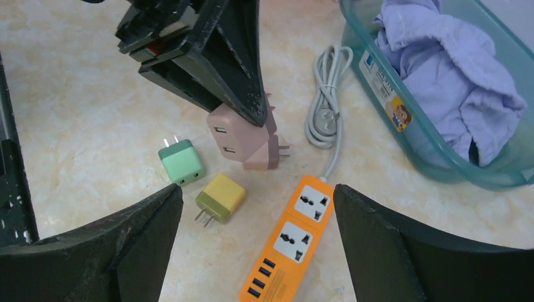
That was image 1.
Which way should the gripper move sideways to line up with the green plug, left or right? left
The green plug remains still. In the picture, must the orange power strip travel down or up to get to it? up
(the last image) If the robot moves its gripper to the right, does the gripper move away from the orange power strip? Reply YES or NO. NO
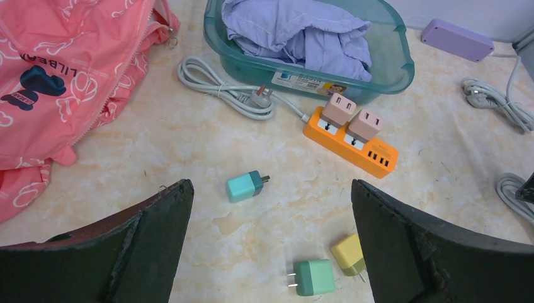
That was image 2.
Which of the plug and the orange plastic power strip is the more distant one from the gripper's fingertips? the orange plastic power strip
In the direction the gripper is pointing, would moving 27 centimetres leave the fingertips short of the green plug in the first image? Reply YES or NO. NO
